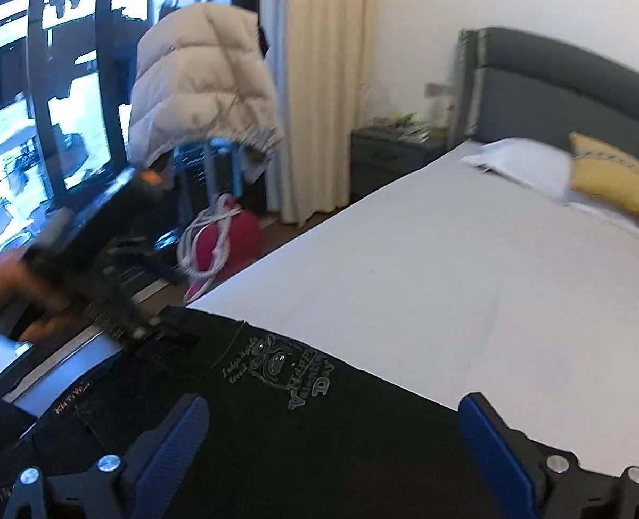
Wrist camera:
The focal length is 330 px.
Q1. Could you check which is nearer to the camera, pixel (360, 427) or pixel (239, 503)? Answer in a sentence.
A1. Pixel (239, 503) sits closer.

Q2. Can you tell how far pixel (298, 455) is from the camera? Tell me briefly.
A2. 22.8 centimetres from the camera.

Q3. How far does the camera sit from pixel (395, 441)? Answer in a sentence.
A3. It's about 24.0 centimetres away.

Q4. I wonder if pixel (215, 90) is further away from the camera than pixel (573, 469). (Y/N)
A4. Y

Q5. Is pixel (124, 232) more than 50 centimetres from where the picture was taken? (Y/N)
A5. N

